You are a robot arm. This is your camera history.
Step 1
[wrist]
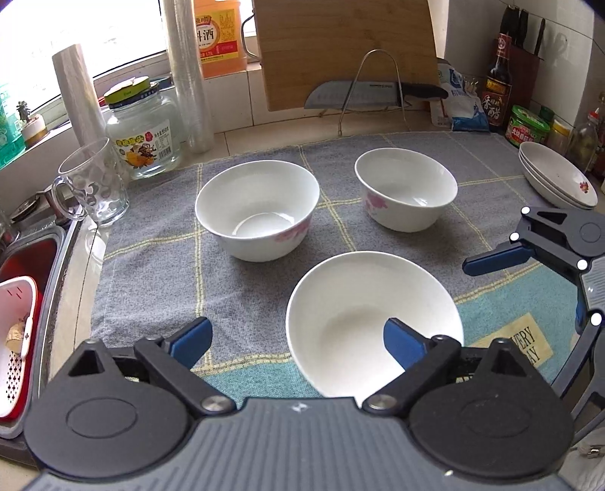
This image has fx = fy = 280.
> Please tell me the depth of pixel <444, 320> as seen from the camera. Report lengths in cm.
16.9 cm
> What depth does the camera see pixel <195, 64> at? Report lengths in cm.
32.0 cm
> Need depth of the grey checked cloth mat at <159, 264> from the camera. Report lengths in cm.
26.2 cm
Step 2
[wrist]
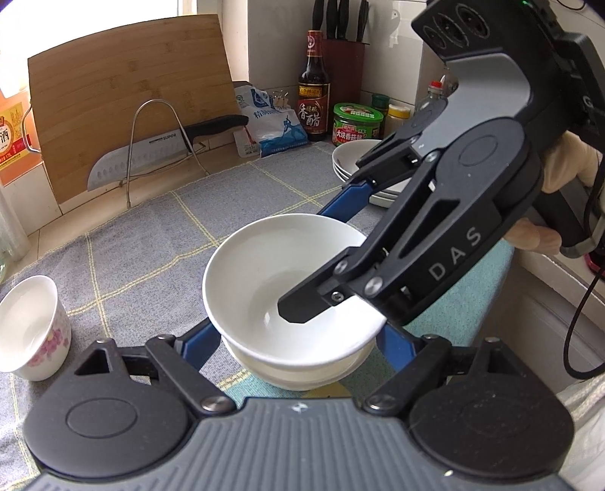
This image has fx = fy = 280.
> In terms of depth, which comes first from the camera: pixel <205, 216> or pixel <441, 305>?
Pixel <441, 305>
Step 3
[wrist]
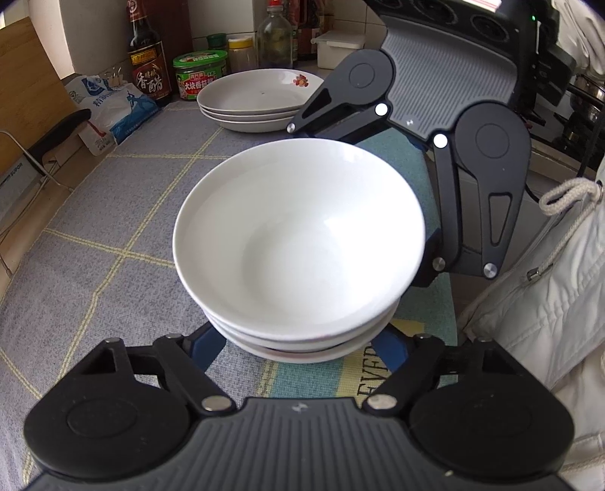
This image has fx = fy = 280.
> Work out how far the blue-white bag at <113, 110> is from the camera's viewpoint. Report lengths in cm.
32.8 cm
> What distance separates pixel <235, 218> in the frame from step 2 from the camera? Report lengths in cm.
35.8 cm
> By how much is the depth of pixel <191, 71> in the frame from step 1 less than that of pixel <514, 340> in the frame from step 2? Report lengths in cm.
12.3 cm
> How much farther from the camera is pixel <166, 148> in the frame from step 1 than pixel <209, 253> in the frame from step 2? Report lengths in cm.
5.5 cm
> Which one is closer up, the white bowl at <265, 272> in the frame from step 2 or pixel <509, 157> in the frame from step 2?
Pixel <509, 157> in the frame from step 2
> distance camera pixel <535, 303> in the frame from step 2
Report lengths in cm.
39.0 cm
